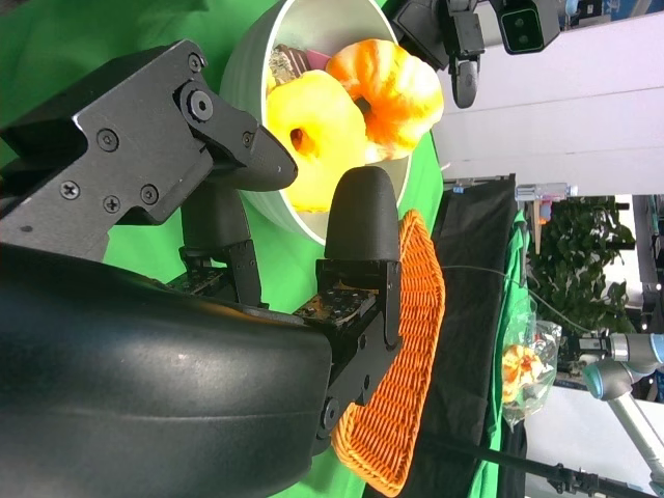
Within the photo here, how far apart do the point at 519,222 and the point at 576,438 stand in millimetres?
1124

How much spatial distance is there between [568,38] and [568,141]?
642 millimetres

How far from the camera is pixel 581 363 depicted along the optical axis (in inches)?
58.71

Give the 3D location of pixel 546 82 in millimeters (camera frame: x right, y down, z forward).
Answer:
(1177, -932, 2245)

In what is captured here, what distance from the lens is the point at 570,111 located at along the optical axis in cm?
231.3

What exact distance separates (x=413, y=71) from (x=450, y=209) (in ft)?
3.35

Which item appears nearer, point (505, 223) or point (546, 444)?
point (505, 223)

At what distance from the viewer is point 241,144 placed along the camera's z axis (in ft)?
0.30

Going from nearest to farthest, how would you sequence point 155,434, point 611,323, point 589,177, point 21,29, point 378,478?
point 155,434 → point 21,29 → point 378,478 → point 589,177 → point 611,323

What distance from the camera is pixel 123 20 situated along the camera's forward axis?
0.24m

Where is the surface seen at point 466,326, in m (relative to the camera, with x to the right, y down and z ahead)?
(0.335, 0.203, 1.043)

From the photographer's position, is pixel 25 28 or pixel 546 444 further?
pixel 546 444

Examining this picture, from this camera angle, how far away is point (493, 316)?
3.384 ft

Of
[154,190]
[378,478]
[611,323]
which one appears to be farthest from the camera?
[611,323]

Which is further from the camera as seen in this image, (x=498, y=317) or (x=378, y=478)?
(x=498, y=317)

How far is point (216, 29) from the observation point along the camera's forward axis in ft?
1.00

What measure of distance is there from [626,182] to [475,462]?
2.43 metres

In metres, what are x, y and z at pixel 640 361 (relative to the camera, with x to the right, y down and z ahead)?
(0.825, 0.309, 1.083)

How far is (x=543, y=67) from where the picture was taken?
2192 mm

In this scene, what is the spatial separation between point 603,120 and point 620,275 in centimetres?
287.0

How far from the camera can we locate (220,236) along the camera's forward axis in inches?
4.95

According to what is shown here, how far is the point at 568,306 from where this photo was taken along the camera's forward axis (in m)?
4.25

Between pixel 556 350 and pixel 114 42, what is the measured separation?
1.11 m
